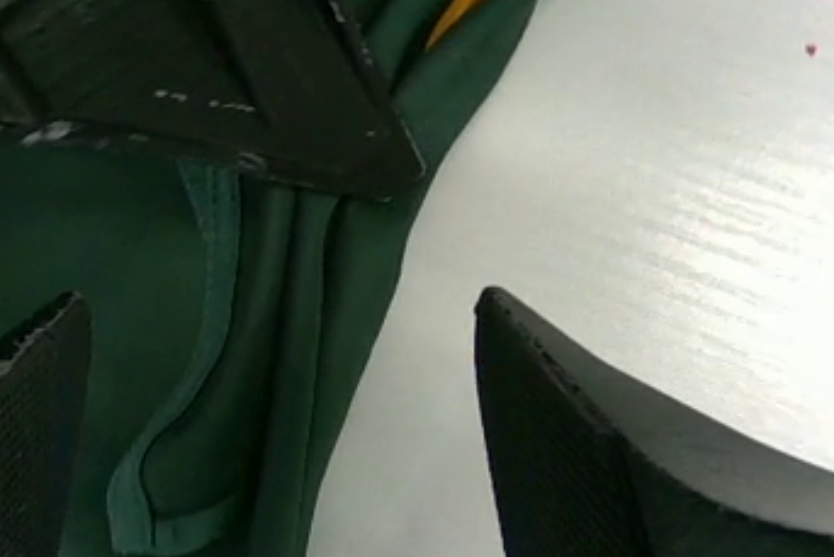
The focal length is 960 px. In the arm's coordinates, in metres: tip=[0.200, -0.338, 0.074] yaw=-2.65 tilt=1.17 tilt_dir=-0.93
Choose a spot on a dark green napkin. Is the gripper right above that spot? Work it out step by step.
Dark green napkin: at (239, 293)
Where the gripper would land: (368, 349)
Gap right in the image ≈ -0.027 m
Gap up in the image ≈ 0.012 m
Image right, in the arm's axes = (cos(yaw), sin(yaw)) = (cos(-2.65), sin(-2.65)) = (-0.882, -0.472)
Image up, in the arm's axes = (-sin(yaw), cos(yaw)) = (0.472, -0.882)
Move = gap right * image right + gap up * image up = -0.027 * (-0.882, -0.472) + 0.012 * (0.472, -0.882) = (0.029, 0.002) m
Goal = tip + move = (0.200, -0.338) + (0.029, 0.002) = (0.229, -0.336) m
Length of the move = sqrt(0.029^2 + 0.002^2) = 0.029 m
Lined up (within 0.02 m)? 0.029 >= 0.02, so no
